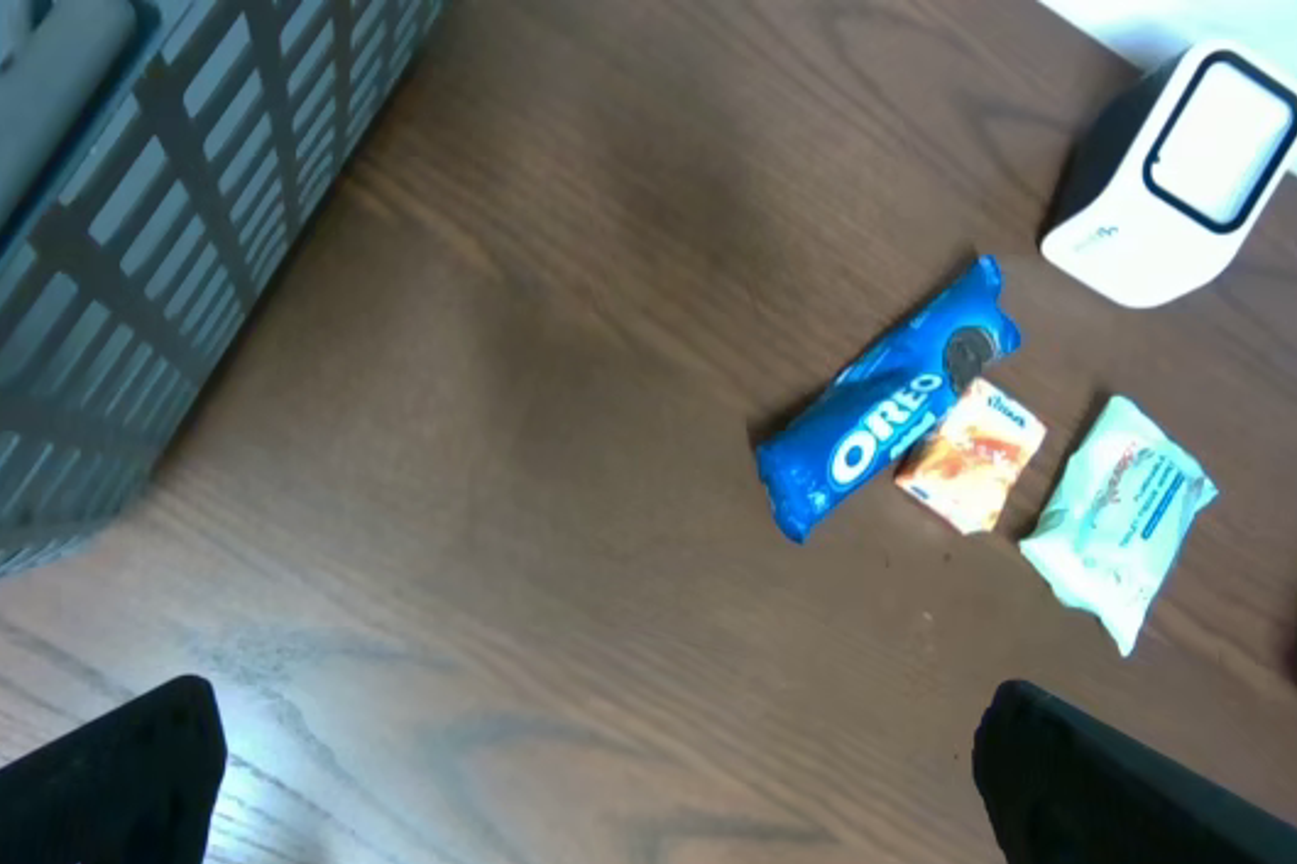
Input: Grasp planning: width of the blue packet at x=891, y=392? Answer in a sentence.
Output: Side to side, the width of the blue packet at x=891, y=392 is about 5.4 cm.
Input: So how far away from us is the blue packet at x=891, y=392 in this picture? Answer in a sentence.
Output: The depth of the blue packet at x=891, y=392 is 41.3 cm.
